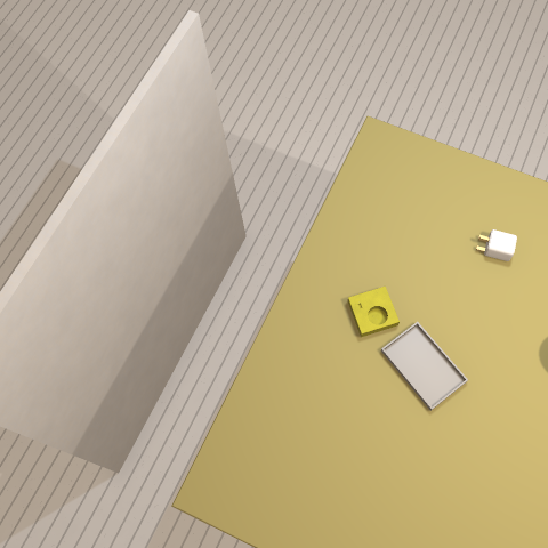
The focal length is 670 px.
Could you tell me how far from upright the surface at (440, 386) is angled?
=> 90°
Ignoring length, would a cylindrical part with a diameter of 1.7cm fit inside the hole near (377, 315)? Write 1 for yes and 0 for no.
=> 1
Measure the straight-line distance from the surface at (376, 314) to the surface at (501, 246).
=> 24.2cm
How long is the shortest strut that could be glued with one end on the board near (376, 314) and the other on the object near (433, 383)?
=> 1.6cm
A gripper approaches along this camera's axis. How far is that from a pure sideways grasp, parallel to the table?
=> 67°
